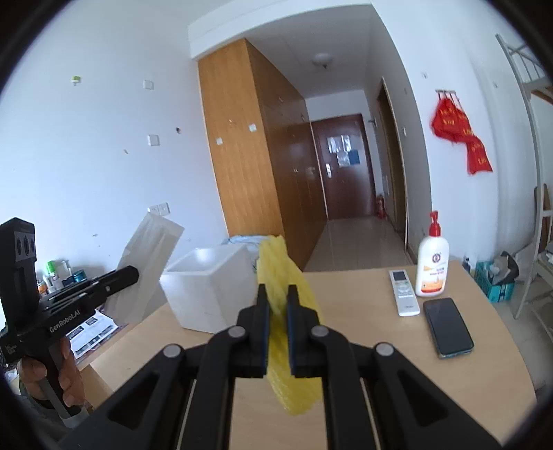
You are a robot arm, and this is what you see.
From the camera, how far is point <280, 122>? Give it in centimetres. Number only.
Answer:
206.5
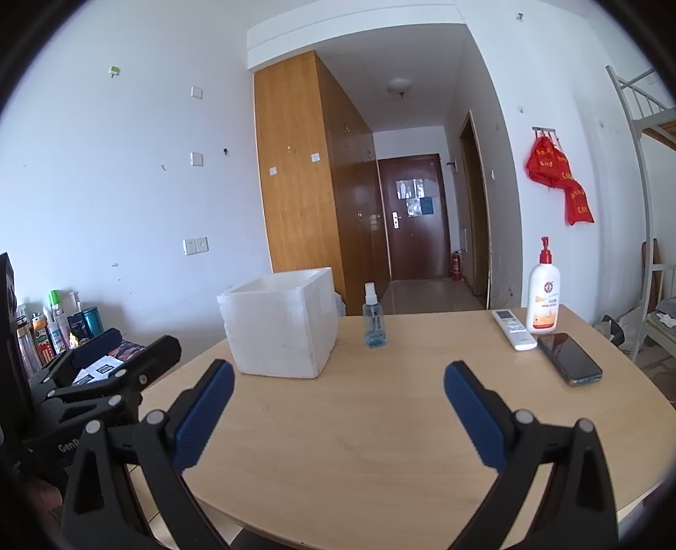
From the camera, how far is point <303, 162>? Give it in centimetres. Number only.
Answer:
173.9
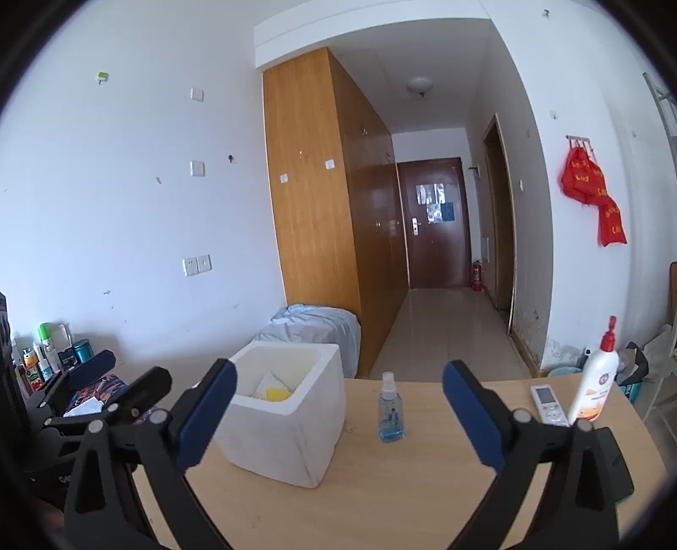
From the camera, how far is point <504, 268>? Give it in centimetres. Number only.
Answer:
243.5
